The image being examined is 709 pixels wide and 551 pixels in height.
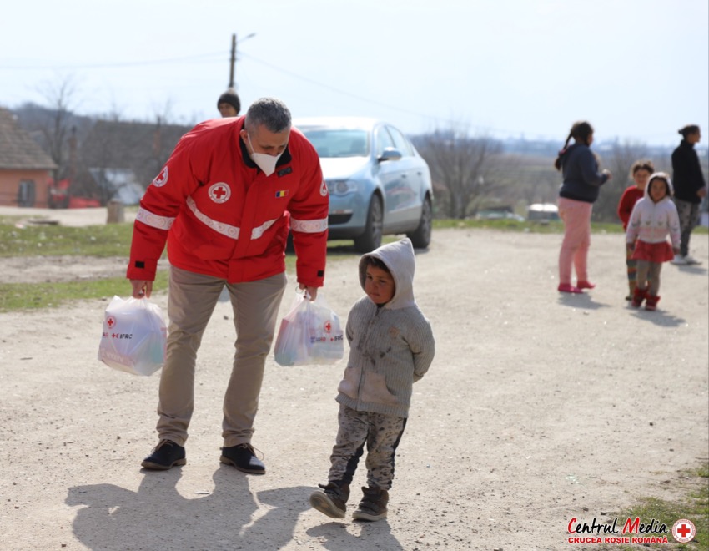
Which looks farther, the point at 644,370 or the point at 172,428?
the point at 644,370

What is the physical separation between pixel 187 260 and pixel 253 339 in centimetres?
54

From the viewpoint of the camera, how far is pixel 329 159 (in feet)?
49.1

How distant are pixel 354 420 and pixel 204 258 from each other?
117cm

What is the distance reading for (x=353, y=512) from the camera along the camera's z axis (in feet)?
16.6

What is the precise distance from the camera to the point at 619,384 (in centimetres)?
855

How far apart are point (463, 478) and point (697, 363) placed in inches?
178

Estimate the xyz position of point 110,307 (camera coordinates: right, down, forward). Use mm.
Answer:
(-1257, 165, 5523)

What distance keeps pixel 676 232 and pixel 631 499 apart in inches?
255

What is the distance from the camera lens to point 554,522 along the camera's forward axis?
526cm

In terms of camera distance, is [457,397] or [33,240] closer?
[457,397]

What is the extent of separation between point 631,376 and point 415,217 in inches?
305

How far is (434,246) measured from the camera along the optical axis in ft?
56.7

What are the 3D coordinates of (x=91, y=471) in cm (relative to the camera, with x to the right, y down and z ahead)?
(-131, 98, 535)

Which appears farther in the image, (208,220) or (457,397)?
(457,397)

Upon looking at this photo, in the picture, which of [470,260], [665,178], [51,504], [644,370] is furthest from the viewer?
[470,260]

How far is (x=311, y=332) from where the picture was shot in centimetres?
567

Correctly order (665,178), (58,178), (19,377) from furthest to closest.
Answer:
(58,178) → (665,178) → (19,377)

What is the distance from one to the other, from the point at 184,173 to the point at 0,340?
370 cm

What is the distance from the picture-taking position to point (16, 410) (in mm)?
6320

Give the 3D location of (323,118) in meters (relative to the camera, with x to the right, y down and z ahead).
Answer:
(-0.47, -2.36, 16.08)

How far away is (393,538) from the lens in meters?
4.77

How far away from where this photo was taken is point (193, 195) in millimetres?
5332
